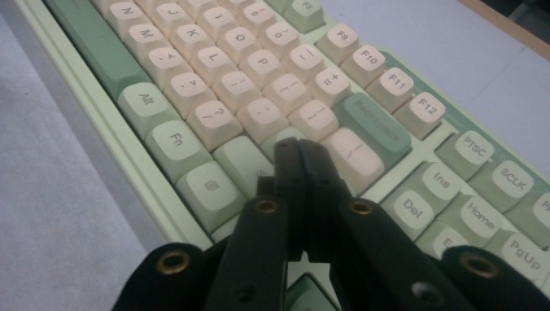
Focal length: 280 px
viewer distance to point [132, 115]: 0.11 metres.
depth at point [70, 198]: 0.12 metres.
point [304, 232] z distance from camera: 0.08 metres.
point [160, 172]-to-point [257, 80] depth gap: 0.03 metres.
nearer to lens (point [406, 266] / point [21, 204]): Point [406, 266].
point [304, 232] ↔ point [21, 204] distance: 0.11 metres.
